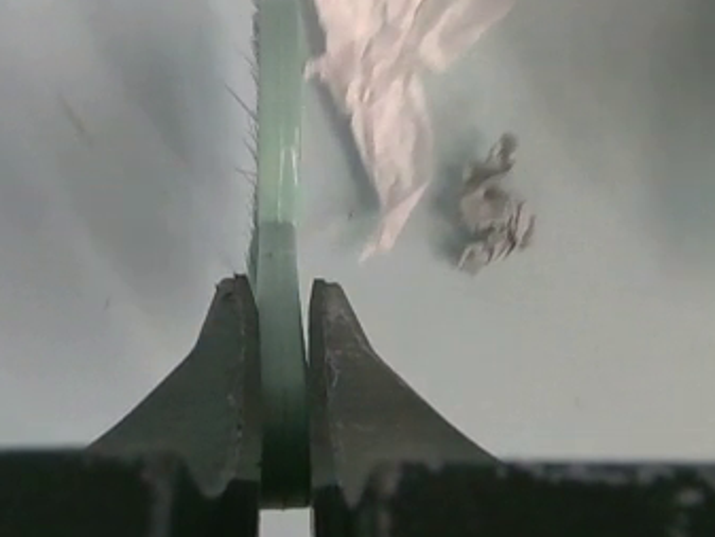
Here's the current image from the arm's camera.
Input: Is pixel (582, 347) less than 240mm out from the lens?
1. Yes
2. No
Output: 2.
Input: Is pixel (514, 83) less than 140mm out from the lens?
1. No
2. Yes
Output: 1.
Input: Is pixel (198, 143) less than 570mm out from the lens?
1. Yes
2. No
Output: 1.
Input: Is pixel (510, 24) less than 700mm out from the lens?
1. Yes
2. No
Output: 1.
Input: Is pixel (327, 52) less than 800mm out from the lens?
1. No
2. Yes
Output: 2.
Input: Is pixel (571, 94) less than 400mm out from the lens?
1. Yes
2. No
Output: 1.
